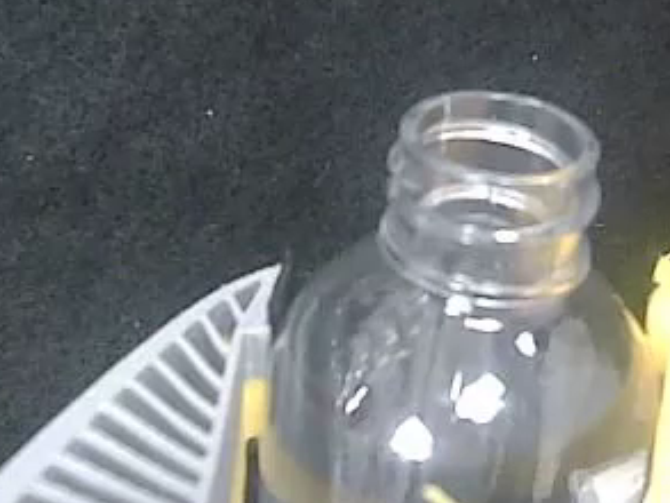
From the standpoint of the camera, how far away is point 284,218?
184 millimetres

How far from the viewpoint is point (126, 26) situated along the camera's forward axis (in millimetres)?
179

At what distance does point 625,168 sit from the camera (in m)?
0.180

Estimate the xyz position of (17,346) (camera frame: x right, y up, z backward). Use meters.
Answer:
(-0.055, -0.016, -0.191)

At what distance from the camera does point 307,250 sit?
185 millimetres

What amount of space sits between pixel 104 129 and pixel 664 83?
0.098 meters

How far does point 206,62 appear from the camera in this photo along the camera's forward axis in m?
0.180

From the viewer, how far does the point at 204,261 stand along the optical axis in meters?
0.186

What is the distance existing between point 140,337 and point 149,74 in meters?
0.046

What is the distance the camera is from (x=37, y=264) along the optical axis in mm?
188

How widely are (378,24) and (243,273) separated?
5.0 centimetres

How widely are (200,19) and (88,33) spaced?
0.063 feet

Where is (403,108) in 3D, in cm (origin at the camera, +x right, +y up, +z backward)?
(1.2, 2.5, -17.9)

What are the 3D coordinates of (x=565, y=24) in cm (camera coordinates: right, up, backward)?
(4.0, 4.0, -17.6)

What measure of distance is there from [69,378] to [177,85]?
5.5 centimetres

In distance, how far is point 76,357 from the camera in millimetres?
191

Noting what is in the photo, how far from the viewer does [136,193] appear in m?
0.185

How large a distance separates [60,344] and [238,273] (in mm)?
34
